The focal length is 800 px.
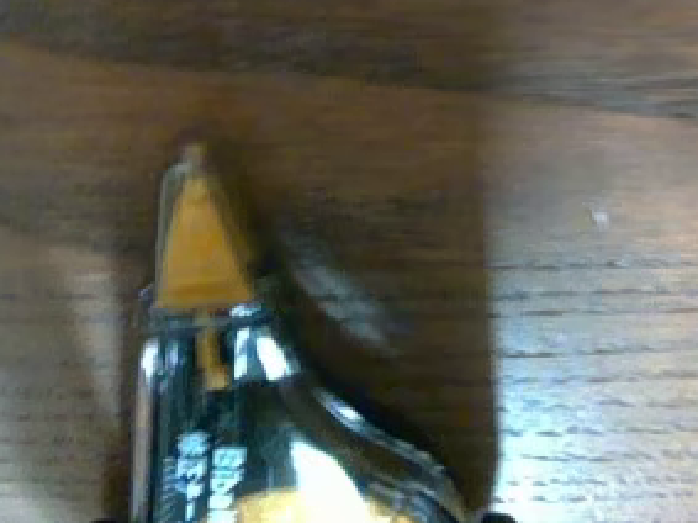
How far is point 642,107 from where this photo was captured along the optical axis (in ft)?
0.245

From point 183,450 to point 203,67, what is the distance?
3.6cm

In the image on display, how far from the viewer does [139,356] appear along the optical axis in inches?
3.23

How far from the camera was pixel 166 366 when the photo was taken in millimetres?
76

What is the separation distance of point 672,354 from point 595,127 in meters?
0.029

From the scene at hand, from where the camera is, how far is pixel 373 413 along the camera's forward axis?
89 mm

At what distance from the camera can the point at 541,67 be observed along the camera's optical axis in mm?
72

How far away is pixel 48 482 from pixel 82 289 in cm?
2.7

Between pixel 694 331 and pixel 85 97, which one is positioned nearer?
pixel 85 97

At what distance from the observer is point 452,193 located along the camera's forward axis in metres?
0.077

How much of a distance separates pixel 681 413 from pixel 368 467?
0.127 ft

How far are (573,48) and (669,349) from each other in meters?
0.037

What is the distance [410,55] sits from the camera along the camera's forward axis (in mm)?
70

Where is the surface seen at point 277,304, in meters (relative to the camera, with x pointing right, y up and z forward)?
(-0.007, -0.004, 0.080)

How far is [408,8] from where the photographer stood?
6.8cm

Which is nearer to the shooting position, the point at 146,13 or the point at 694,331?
the point at 146,13

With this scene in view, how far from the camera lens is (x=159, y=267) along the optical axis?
74 millimetres

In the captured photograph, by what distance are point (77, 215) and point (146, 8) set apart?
0.020m

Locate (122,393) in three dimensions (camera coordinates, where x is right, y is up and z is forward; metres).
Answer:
(-0.024, -0.014, 0.084)

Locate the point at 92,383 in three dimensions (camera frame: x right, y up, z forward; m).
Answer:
(-0.027, -0.013, 0.083)

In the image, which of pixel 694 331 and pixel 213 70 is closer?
pixel 213 70
